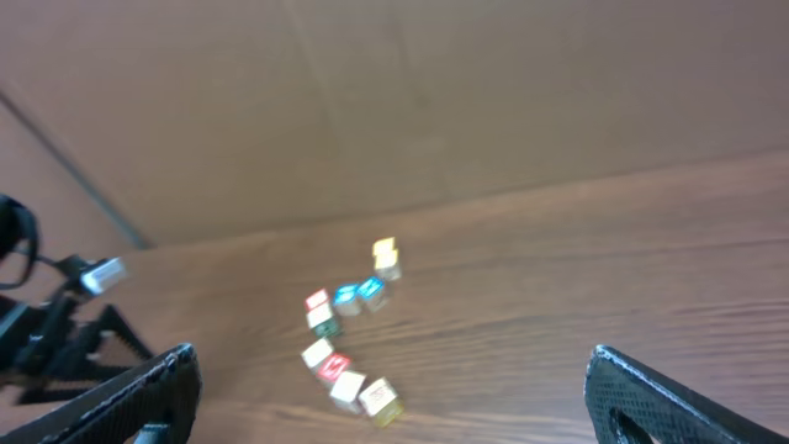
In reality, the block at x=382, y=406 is 3.5 centimetres wide.
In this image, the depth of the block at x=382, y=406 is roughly 40.9 centimetres.
